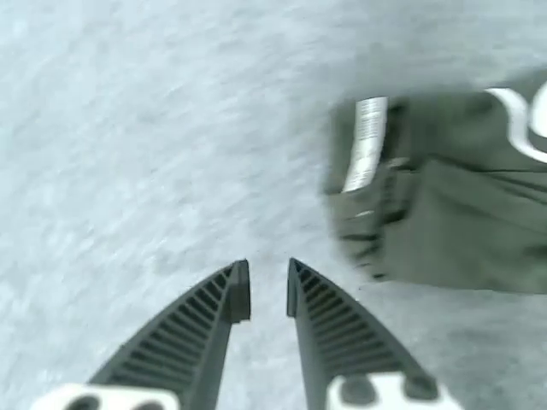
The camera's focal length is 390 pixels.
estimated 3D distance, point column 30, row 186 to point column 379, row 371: 281 mm.
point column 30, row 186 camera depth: 277 mm.
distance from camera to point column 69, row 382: 277 mm.
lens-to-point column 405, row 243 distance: 240 mm.
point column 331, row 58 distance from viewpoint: 252 mm.
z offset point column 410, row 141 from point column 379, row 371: 154 mm.
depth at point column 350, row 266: 253 mm.
